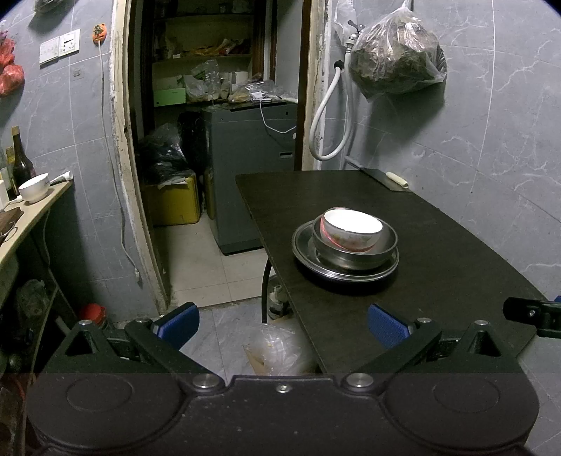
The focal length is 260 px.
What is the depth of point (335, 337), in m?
0.284
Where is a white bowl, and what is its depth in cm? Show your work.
Position in the image: (353, 230)
Opposite edges: (320, 220), (378, 239)
Size in pixels = sqrt((378 - 320)**2 + (239 - 220)**2) = 61 px
Real size ~ 8.4 cm
Depth = focal length * real size / size in pixels = 260 * 8.4 / 61 = 35.8 cm
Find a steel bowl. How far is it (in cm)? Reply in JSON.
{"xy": [347, 260], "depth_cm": 33.8}
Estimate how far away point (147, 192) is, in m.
1.635
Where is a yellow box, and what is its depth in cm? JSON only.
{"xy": [174, 203], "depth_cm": 175.7}
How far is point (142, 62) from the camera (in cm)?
142.4
